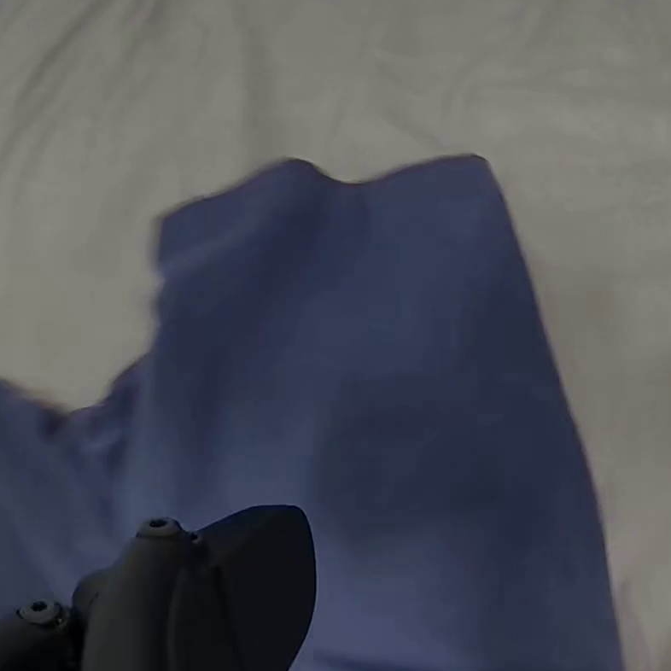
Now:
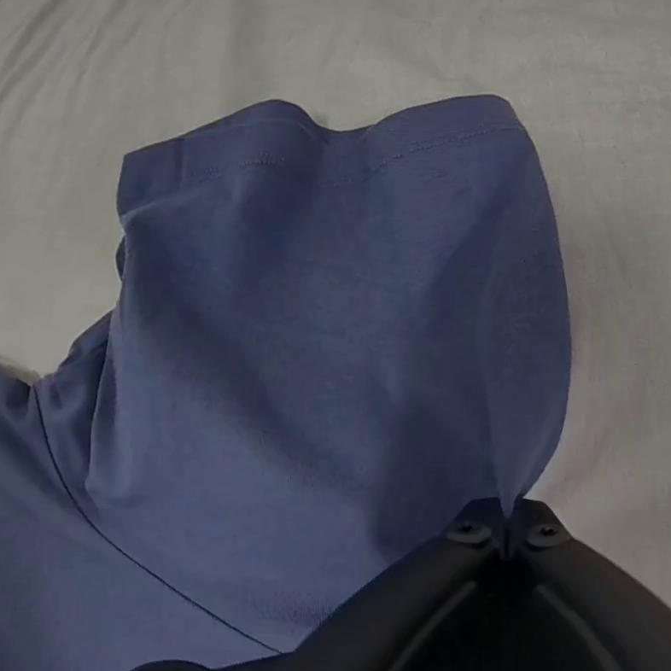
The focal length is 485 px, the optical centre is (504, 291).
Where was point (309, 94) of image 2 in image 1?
[321, 153]
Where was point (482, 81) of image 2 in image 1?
[474, 151]
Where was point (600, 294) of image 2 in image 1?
[576, 337]
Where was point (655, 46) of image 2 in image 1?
[625, 115]
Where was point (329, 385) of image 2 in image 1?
[351, 414]
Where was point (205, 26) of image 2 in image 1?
[217, 85]
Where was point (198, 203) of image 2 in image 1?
[228, 256]
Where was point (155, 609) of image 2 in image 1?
hidden
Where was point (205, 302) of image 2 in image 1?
[238, 343]
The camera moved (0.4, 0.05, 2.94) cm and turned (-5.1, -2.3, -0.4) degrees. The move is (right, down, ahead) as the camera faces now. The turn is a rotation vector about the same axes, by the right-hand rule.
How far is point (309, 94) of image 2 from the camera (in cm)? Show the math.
Same point in image 1: (321, 153)
Lens distortion: too large to triangulate
Estimated depth ≈ 19.1 cm
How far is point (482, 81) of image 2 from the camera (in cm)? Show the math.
Same point in image 1: (474, 151)
Lens distortion: too large to triangulate
Estimated depth ≈ 19.3 cm
